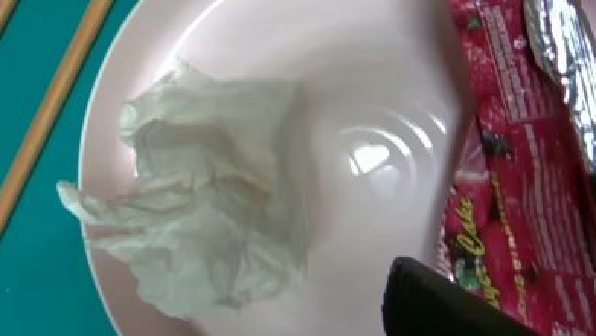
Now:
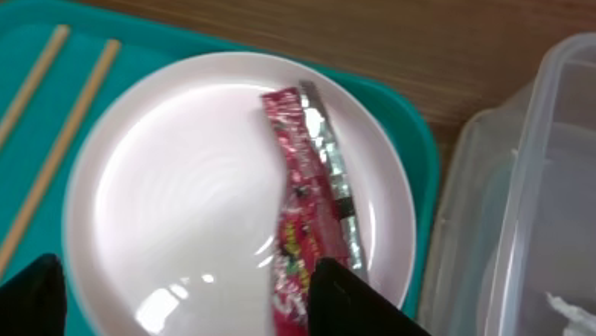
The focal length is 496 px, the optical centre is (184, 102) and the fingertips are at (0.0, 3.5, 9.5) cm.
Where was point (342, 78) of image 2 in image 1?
out of view
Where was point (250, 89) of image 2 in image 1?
out of view
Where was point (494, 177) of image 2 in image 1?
out of view
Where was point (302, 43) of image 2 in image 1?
out of view
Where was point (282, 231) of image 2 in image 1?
[452, 212]
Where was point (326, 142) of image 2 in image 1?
[578, 57]
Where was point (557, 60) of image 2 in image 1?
out of view
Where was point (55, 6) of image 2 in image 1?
out of view
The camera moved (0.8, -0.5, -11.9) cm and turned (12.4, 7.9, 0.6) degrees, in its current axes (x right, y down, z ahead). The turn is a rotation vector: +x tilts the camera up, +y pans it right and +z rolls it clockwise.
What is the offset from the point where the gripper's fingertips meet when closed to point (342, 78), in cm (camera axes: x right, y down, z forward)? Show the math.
Same point in image 1: out of view, so can't triangulate
Estimated depth ≈ 28.8 cm
Right of the camera = (x - centre x) · depth / focal length = (342 - 184) · 28.8 / 496 = 9.2 cm
Down from the camera = (y - centre y) · depth / focal length = (78 - 102) · 28.8 / 496 = -1.4 cm
Offset = (right, down, depth) - fingertips = (9.2, -1.4, 28.8) - (0.0, 3.5, 9.5) = (9.2, -4.9, 19.3) cm
Would closing now pinch that exact spot? no
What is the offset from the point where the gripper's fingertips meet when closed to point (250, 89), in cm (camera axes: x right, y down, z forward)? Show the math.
Same point in image 1: out of view, so can't triangulate
Estimated depth ≈ 29.1 cm
Right of the camera = (x - centre x) · depth / focal length = (250 - 184) · 29.1 / 496 = 3.9 cm
Down from the camera = (y - centre y) · depth / focal length = (89 - 102) · 29.1 / 496 = -0.8 cm
Offset = (right, down, depth) - fingertips = (3.9, -0.8, 29.1) - (0.0, 3.5, 9.5) = (3.9, -4.3, 19.6) cm
Would closing now pinch that exact spot? no
